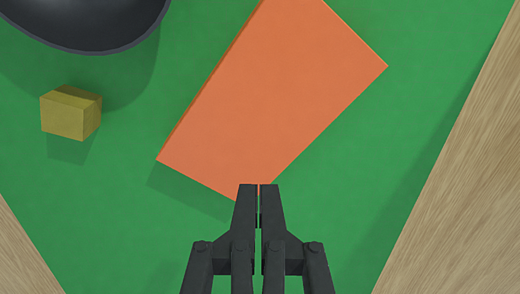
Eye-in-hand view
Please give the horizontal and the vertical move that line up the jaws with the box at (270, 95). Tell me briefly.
0.9 centimeters right and 1.9 centimeters up, then it's aligned.
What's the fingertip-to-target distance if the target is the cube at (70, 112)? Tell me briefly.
roughly 18.5 centimeters
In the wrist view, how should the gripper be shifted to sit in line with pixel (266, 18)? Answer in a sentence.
Jog 0.5 centimeters right and 7.5 centimeters up.
